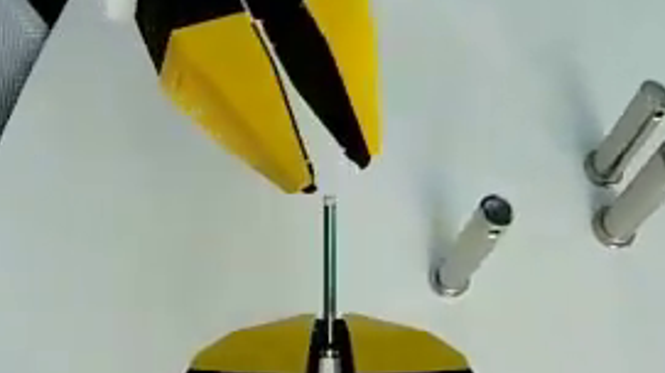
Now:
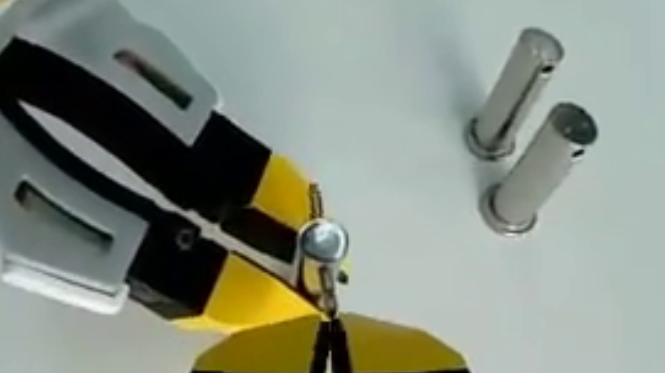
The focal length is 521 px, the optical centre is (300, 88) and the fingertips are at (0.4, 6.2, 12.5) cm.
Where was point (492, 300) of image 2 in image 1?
[593, 300]
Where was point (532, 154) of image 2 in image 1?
[638, 182]
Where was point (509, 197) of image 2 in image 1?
[615, 216]
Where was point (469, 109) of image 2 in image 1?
[589, 144]
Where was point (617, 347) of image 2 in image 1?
out of view
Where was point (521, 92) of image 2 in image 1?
[635, 132]
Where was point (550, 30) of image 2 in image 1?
[664, 84]
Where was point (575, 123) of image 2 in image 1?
out of view
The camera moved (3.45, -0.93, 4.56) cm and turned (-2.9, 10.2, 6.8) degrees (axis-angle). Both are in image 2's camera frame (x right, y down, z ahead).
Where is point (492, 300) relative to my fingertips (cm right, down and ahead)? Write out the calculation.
Same point in image 1: (593, 300)
Lens distortion: too large to triangulate
Depth by eye ≈ 18.2 cm
Right of the camera ≈ 7.5 cm
Down from the camera ≈ 8.3 cm
Offset = (right, down, depth) - fingertips = (7.5, 8.3, 18.2) - (0.4, 6.2, 12.5) = (7.1, 2.1, 5.7) cm
Is that point where the fingertips would close? no
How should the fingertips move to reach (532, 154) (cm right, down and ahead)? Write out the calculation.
Same point in image 1: (638, 182)
Lens distortion: too large to triangulate
Depth by eye ≈ 17.6 cm
Right of the camera ≈ 8.5 cm
Down from the camera ≈ 2.4 cm
Offset = (right, down, depth) - fingertips = (8.5, 2.4, 17.6) - (0.4, 6.2, 12.5) = (8.1, -3.8, 5.1) cm
Is that point where the fingertips would close? no
